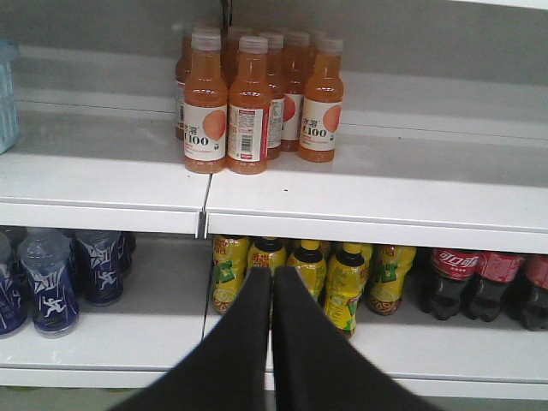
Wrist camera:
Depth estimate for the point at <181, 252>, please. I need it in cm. 95.4 centimetres.
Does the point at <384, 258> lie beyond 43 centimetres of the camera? Yes.
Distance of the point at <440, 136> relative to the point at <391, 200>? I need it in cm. 33.5 centimetres.
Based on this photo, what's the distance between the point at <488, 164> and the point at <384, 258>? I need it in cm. 25.7 centimetres.
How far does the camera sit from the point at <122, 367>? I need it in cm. 68.0 centimetres.
